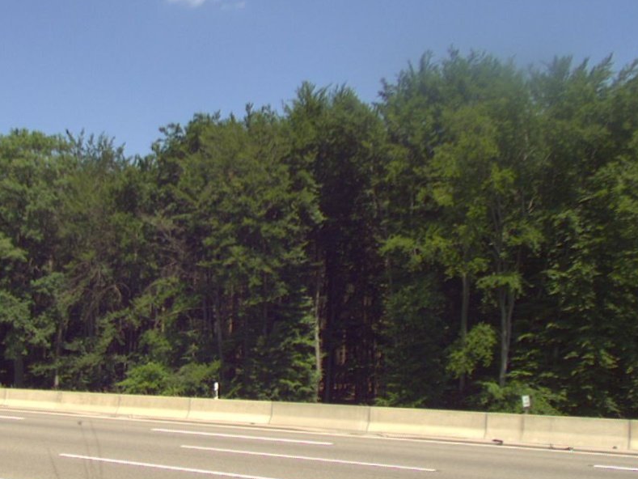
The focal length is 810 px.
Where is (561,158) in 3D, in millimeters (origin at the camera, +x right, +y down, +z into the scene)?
(13334, -4250, 51492)

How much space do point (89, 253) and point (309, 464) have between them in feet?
158

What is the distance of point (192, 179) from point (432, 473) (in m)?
45.7

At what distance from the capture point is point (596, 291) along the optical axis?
171 ft

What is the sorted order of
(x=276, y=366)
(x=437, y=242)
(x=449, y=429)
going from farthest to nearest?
1. (x=276, y=366)
2. (x=437, y=242)
3. (x=449, y=429)

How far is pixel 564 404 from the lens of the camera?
169ft

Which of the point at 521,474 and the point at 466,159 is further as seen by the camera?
the point at 466,159

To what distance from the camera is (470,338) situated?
50563mm

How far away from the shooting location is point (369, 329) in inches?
2923

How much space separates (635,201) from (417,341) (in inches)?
562

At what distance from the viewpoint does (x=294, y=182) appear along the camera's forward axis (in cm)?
5736

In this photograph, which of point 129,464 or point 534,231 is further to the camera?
point 534,231

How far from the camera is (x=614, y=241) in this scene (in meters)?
51.0

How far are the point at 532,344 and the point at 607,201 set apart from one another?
9210 millimetres

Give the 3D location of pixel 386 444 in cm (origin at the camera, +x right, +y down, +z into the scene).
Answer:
(174, 528, 2191)

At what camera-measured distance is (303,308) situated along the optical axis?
59.4 m

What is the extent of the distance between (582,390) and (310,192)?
68.8 ft

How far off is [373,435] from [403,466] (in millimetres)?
9278

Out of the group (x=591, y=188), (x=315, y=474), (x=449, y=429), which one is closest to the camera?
(x=315, y=474)

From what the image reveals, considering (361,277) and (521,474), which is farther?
(361,277)

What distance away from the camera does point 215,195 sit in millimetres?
57506

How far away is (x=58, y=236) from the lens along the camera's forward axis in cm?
6021

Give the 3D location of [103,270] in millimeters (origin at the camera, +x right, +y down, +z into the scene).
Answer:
(-16474, 2165, 60735)
